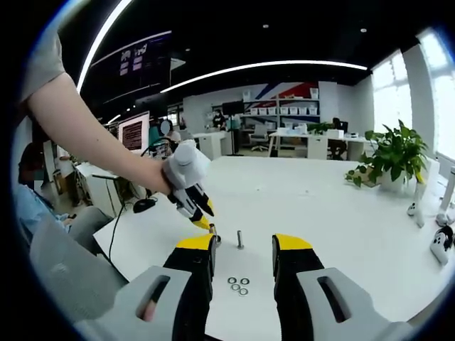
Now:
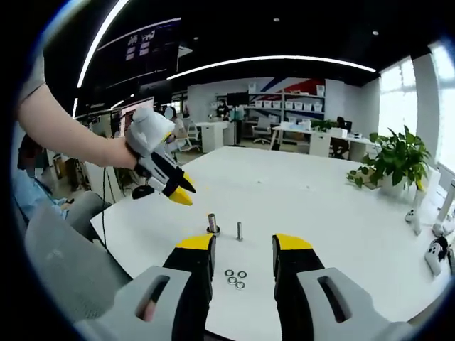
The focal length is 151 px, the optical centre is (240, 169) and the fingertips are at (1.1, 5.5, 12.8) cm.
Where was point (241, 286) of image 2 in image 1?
[244, 292]
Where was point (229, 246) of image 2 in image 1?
[231, 254]
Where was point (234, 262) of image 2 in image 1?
[236, 270]
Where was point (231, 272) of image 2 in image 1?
[234, 280]
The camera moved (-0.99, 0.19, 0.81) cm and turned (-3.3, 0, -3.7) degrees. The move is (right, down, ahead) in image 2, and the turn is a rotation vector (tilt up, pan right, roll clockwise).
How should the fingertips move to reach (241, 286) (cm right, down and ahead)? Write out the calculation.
Match in image 1: (244, 292)
Lens distortion: too large to triangulate
Estimated depth ≈ 23.2 cm
Right of the camera ≈ 0.2 cm
Down from the camera ≈ 23.3 cm
Offset = (right, down, depth) − fingertips = (0.2, 23.3, 23.2) − (1.1, 5.5, 12.8) = (-0.9, 17.8, 10.4) cm
Is that point where the fingertips would close? no
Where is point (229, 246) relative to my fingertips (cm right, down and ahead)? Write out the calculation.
Match in image 1: (231, 254)
Lens distortion: too large to triangulate
Estimated depth ≈ 33.9 cm
Right of the camera ≈ -2.6 cm
Down from the camera ≈ 19.2 cm
Offset = (right, down, depth) − fingertips = (-2.6, 19.2, 33.9) − (1.1, 5.5, 12.8) = (-3.7, 13.7, 21.1) cm
Is that point where the fingertips would close? no
